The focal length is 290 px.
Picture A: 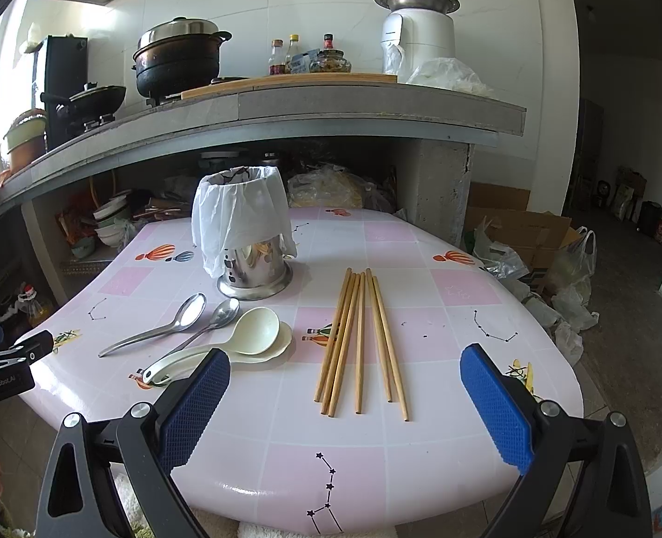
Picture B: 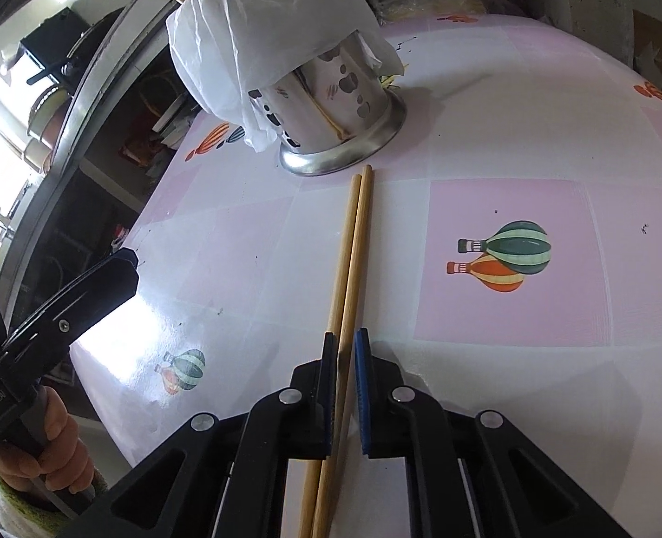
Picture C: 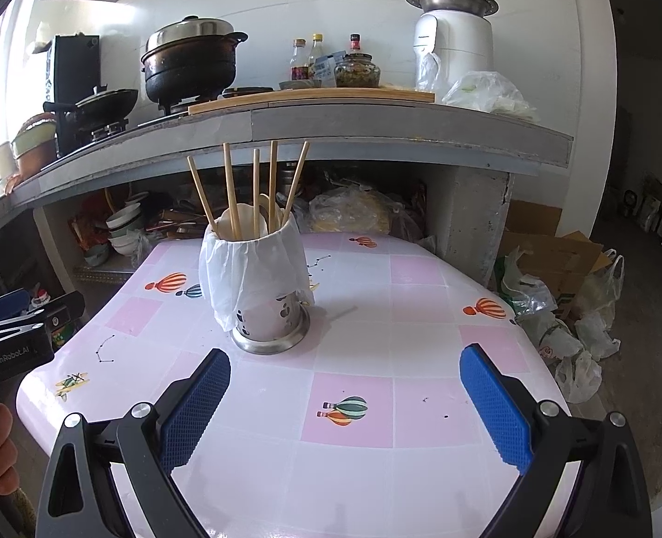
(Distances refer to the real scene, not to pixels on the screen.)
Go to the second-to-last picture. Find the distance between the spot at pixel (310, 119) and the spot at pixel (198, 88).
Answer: 8.0 cm
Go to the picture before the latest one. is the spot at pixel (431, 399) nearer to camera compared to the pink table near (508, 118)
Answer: yes
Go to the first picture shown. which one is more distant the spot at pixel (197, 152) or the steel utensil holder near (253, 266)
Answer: the spot at pixel (197, 152)
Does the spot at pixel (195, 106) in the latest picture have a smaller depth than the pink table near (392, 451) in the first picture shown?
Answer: no
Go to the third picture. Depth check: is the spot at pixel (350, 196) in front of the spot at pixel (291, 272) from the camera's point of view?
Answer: no
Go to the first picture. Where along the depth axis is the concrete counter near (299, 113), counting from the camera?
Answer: 48.5 cm
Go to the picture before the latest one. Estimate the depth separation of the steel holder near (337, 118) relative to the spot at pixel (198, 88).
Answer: 3.5 cm
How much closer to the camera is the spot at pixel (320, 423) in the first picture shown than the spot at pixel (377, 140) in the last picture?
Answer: 19.9 cm
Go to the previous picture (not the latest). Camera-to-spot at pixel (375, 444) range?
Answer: 6.6 cm
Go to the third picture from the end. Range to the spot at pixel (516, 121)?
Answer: 46.8 cm
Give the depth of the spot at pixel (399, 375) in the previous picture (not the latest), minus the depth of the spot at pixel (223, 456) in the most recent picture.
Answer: -14.8 cm
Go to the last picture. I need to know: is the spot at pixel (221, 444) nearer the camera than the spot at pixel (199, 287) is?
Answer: yes
